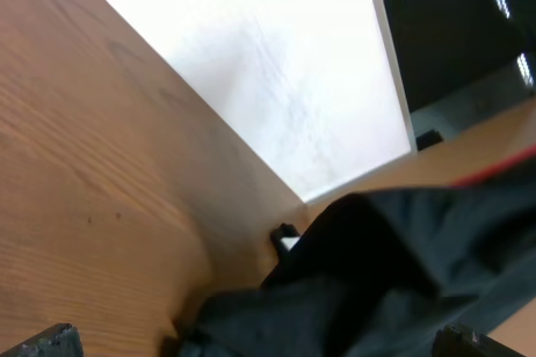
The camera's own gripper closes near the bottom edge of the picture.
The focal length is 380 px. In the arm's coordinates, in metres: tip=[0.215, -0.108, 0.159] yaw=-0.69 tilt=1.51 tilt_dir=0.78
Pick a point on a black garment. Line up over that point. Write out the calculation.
Black garment: at (314, 322)
Where the gripper would land: below the image
Gap right in the image ≈ 0.161 m
Gap up in the image ≈ 0.143 m
Image right, in the arm's axes = (cos(yaw), sin(yaw)) = (cos(-0.69), sin(-0.69)) = (0.771, -0.637)
Image up, in the arm's axes = (-sin(yaw), cos(yaw)) = (0.637, 0.771)
Move = gap right · image right + gap up · image up = 0.161 · (0.771, -0.637) + 0.143 · (0.637, 0.771) = (0.215, 0.008) m
Target = tip + move = (0.215, -0.108) + (0.215, 0.008) = (0.430, -0.100) m
Length of the move = √(0.215² + 0.008²) = 0.215 m
Already lined up (within 0.02 m)? 0.215 ≥ 0.02, so no
